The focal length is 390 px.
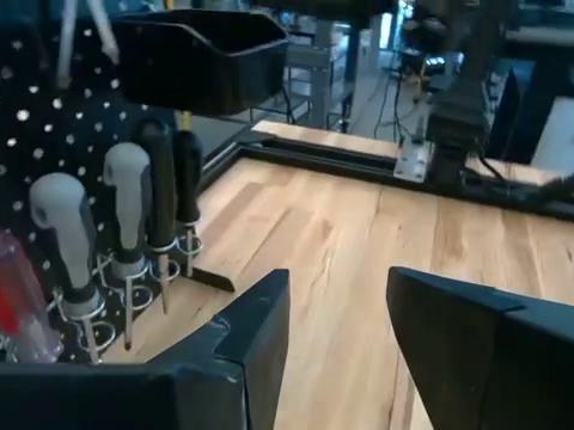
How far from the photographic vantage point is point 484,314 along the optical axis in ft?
0.207

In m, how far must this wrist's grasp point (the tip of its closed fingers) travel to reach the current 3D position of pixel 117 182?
0.193

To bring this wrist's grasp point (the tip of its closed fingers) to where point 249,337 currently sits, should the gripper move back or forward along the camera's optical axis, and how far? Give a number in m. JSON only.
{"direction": "back", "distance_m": 0.042}

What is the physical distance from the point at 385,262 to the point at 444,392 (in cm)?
43.0

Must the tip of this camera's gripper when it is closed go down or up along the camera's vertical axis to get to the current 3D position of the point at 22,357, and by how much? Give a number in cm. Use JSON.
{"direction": "down", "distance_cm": 6.3}

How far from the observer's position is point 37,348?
232mm

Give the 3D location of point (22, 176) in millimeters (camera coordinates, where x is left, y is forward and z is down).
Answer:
(167, 254, -25)

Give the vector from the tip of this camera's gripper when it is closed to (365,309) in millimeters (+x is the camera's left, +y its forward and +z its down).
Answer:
(-72, 321, 87)

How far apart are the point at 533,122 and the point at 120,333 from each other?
111.5cm

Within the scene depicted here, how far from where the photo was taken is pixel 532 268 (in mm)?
486

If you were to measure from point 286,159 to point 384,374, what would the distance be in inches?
17.20

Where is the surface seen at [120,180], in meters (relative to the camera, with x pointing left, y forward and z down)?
(0.105, 0.251, -0.022)

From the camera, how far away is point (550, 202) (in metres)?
0.582

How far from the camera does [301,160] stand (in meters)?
0.697

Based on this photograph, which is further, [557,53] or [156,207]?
[557,53]

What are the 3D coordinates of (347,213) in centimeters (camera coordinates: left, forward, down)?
(-9.3, 58.7, -0.3)

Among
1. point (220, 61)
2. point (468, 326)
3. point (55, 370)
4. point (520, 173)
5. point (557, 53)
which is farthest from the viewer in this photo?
point (557, 53)

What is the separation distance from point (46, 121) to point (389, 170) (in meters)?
0.527

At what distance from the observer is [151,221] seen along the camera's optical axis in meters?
0.308

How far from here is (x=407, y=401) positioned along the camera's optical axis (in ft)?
1.117

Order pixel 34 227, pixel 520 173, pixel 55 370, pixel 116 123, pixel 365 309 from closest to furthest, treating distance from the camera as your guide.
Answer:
1. pixel 55 370
2. pixel 34 227
3. pixel 116 123
4. pixel 365 309
5. pixel 520 173

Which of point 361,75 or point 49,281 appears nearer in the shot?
point 49,281

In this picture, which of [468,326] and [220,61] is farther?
[220,61]

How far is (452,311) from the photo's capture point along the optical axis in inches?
2.88

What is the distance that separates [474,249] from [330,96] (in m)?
1.936

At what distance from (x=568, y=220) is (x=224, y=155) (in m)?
0.575

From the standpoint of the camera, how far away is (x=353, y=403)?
34.0cm
